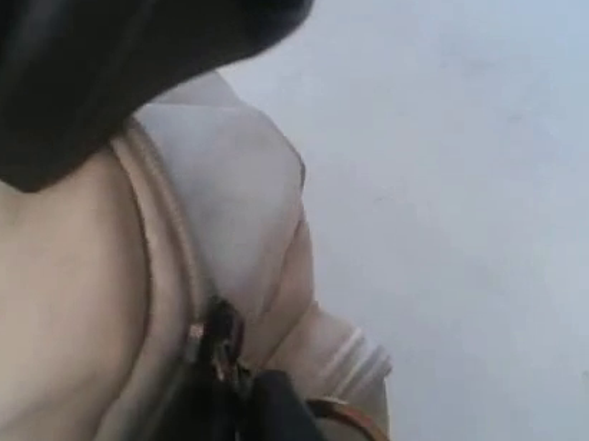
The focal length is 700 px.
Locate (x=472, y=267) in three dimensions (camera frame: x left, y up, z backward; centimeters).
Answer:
(-8.4, -2.2, -34.6)

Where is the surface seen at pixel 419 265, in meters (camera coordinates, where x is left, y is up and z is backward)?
(-0.059, -0.022, -0.343)

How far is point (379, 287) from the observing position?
0.334 metres

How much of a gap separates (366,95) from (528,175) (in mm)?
97

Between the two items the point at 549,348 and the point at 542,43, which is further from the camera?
the point at 542,43

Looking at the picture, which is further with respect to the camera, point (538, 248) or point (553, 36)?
point (553, 36)

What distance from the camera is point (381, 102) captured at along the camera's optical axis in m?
0.406

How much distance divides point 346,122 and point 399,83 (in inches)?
1.78

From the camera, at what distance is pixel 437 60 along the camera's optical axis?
1.409ft

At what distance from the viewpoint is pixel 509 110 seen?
409mm

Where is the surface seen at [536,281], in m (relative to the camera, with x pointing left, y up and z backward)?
(-0.113, -0.029, -0.344)

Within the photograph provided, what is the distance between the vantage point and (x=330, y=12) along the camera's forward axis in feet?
1.476

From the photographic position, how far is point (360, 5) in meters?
0.455

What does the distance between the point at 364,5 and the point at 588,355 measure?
0.822 feet

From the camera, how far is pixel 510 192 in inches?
14.72

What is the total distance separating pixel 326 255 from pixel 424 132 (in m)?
0.100

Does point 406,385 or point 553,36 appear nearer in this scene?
point 406,385

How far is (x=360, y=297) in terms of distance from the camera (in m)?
0.330

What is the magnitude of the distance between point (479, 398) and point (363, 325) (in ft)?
0.185

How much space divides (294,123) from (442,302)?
5.06 inches

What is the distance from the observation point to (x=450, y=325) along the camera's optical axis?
0.326 metres
